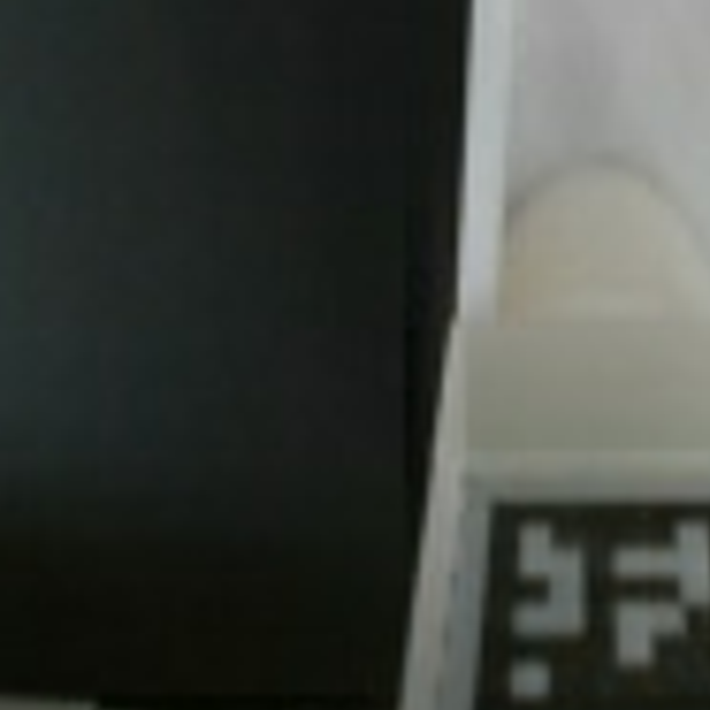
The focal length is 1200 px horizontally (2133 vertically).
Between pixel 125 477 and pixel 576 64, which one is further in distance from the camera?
pixel 125 477

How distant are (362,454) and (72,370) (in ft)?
0.12

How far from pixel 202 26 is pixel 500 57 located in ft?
0.15

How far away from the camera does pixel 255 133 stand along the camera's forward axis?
0.15 metres

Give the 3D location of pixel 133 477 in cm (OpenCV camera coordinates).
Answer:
(-2.8, 0.9, 16.3)

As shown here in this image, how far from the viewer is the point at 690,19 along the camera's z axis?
0.454ft

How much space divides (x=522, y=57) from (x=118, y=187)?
0.05 metres

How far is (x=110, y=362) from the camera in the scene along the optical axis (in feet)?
0.53

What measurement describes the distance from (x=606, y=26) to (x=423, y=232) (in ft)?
0.09

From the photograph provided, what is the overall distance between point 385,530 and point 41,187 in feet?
0.16

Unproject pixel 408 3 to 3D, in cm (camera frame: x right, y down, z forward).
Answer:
(0.6, -2.3, 14.5)

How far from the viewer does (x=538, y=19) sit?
0.14 m

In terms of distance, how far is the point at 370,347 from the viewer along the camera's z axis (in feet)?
0.51

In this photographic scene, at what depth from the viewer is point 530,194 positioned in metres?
0.14

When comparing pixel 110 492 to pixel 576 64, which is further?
pixel 110 492

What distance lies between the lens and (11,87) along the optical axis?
15.5 cm

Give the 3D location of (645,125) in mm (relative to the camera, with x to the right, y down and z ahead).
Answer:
(35, -16, 142)

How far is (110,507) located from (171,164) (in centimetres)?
2.8

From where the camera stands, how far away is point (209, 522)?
16.3 cm

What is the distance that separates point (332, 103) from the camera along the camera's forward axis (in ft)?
0.49
